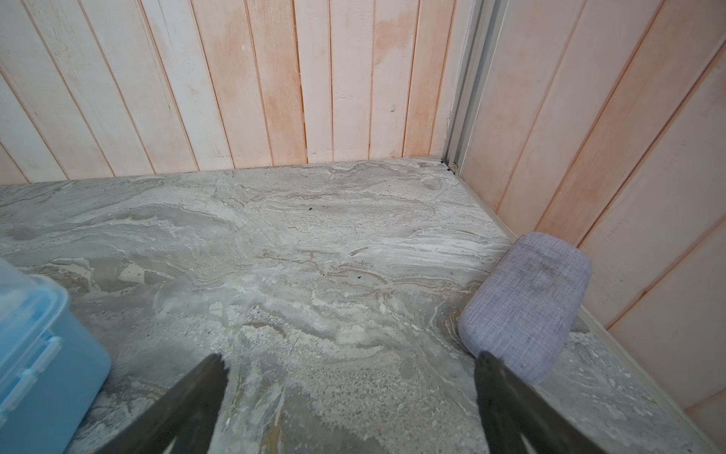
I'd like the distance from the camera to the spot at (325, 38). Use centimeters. Relative to the camera, the spot at (325, 38) sits at a depth of 38.9 cm.
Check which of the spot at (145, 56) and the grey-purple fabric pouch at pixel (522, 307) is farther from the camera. Of the spot at (145, 56) and the grey-purple fabric pouch at pixel (522, 307), the camera is farther from the spot at (145, 56).
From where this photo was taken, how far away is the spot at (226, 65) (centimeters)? The estimated depth of the spot at (226, 65) from the camera is 39.4 cm.
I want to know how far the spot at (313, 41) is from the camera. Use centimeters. From the lens, the spot at (313, 41) is about 39.0 cm away.
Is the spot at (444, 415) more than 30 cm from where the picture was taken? Nope.
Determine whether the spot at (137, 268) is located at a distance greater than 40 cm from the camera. Nope.
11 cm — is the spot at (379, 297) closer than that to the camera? Nope.
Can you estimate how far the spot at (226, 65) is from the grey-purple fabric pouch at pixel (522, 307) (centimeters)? From the grey-purple fabric pouch at pixel (522, 307) to the spot at (226, 65) it is 47.4 cm.
